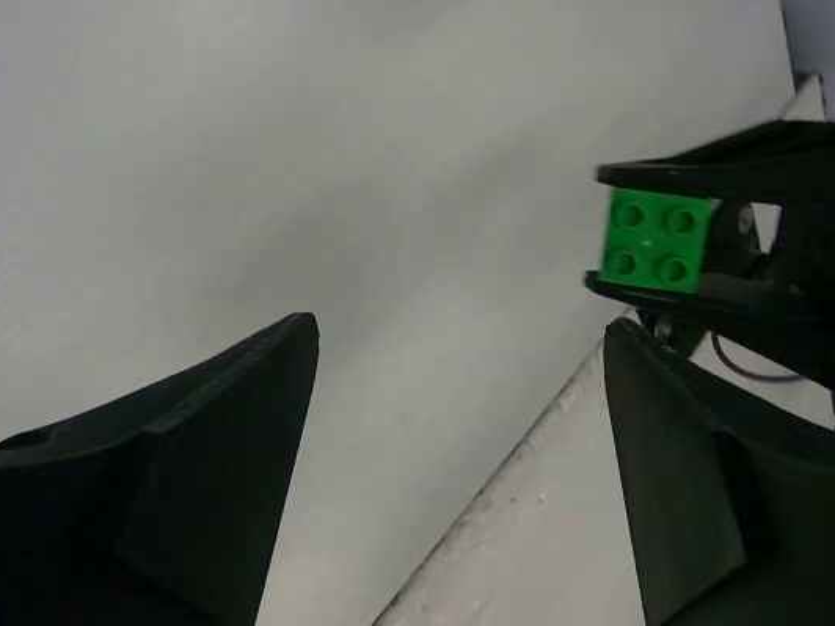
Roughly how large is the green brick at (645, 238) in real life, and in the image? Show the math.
Real size ≈ 3.1 cm
Opposite edges: (605, 233), (703, 247)
Apparent size = sqrt((703 - 605)^2 + (247 - 233)^2) = 99 px
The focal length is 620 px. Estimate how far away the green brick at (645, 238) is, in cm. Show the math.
Distance from the camera = focal length * real size / apparent size = 620 * 3.1 / 99 = 19.4 cm
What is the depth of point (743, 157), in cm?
21.9
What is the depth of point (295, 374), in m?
0.133
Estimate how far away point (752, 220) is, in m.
0.637
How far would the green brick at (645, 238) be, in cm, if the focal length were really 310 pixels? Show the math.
Distance from the camera = focal length * real size / apparent size = 310 * 3.1 / 99 = 9.7 cm
